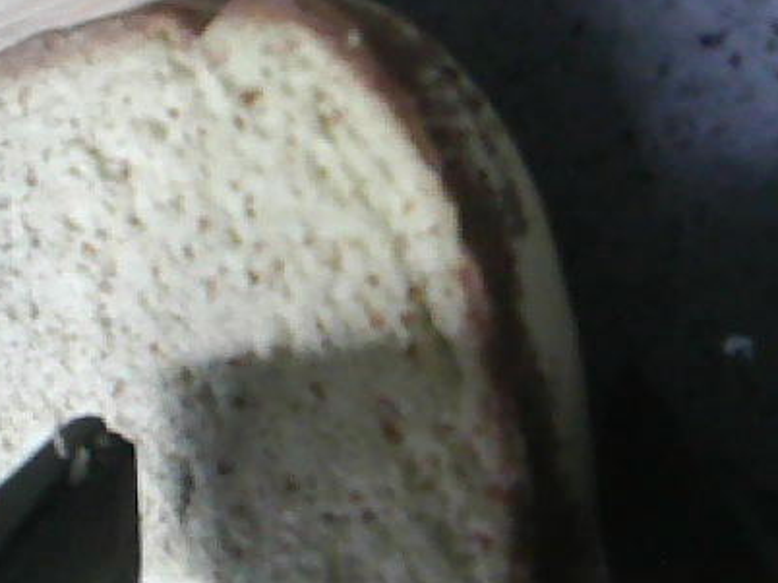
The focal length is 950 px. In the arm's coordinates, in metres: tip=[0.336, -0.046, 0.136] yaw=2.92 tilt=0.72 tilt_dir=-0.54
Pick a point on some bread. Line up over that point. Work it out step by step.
Bread: at (179, 221)
Where the gripper would land: (366, 481)
Gap right in the image ≈ -0.026 m
Gap up in the image ≈ 0.031 m
Image right, in the arm's axes = (cos(yaw), sin(yaw)) = (cos(2.92), sin(2.92)) = (-0.976, 0.220)
Image up, in the arm's axes = (-sin(yaw), cos(yaw)) = (-0.220, -0.976)
Move = gap right × image right + gap up × image up = -0.026 × (-0.976, 0.220) + 0.031 × (-0.220, -0.976) = (0.019, -0.036) m
New position = tip + move = (0.336, -0.046) + (0.019, -0.036) = (0.355, -0.082) m
Distance to move = √(0.019² + (-0.036)²) = 0.041 m
Lined up already (within 0.02 m)? 0.041 ≥ 0.02, so no
